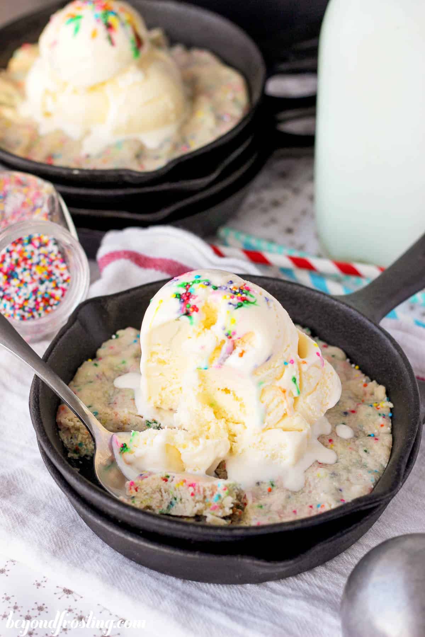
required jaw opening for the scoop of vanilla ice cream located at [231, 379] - 7.3 cm
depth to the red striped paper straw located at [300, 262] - 48.3 cm
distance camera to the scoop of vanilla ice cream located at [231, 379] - 37.4 cm
